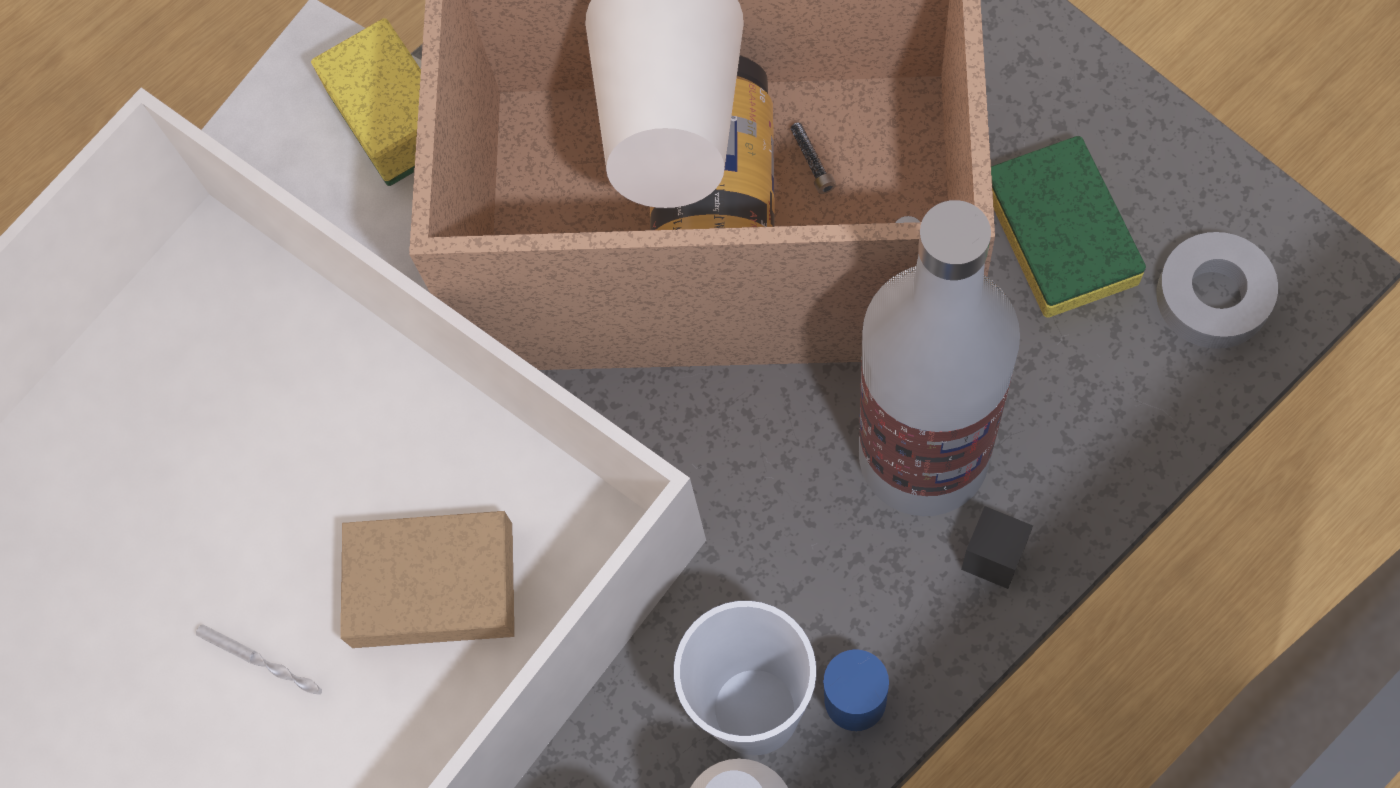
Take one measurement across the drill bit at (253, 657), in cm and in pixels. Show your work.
Actual size ~ 8.3 cm
Edges: (197, 628), (321, 692)
Apparent size = sqrt((321 - 197)**2 + (692 - 628)**2) = 140 px
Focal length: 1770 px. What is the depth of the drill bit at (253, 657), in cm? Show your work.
Distance = focal length * actual size / apparent size = 1770 * 8.3 / 140 = 104.9 cm
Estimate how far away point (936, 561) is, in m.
1.012
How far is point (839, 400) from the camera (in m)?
1.050
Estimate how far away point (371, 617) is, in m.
0.993
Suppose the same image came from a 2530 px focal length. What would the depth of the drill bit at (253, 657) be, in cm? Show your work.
Distance = focal length * actual size / apparent size = 2530 * 8.3 / 140 = 150.0 cm
